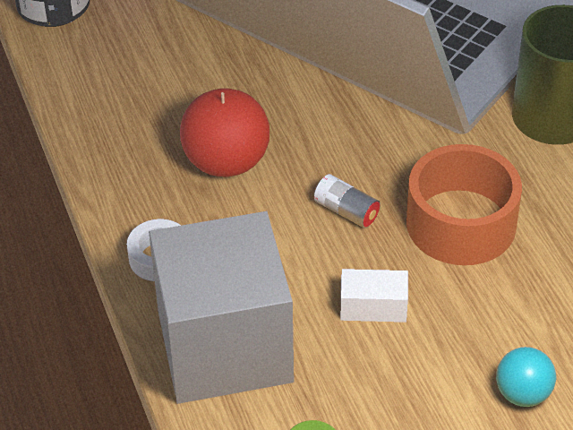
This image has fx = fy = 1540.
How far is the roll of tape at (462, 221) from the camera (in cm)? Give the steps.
Physical size ~ 10.3 cm
Endpoints: (460, 265), (468, 144)
Size in pixels = sqrt((468 - 460)**2 + (265 - 144)**2) = 121 px
Distance = focal length * physical size / size in pixels = 1540 * 10.3 / 121 = 131.1 cm
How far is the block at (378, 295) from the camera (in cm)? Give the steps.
Physical size ~ 5.1 cm
Endpoints: (341, 294), (407, 296)
Size in pixels = sqrt((407 - 341)**2 + (296 - 294)**2) = 66 px
Distance = focal length * physical size / size in pixels = 1540 * 5.1 / 66 = 119.0 cm
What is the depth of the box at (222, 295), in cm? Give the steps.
Physical size ~ 13.2 cm
Endpoints: (209, 220), (240, 391)
Size in pixels = sqrt((240 - 209)**2 + (391 - 220)**2) = 174 px
Distance = focal length * physical size / size in pixels = 1540 * 13.2 / 174 = 116.8 cm
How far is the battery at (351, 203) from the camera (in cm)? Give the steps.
Physical size ~ 5.5 cm
Endpoints: (318, 185), (375, 216)
Size in pixels = sqrt((375 - 318)**2 + (216 - 185)**2) = 65 px
Distance = focal length * physical size / size in pixels = 1540 * 5.5 / 65 = 130.3 cm
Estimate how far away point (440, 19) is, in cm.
143.8
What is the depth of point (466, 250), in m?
1.24
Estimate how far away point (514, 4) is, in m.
1.45
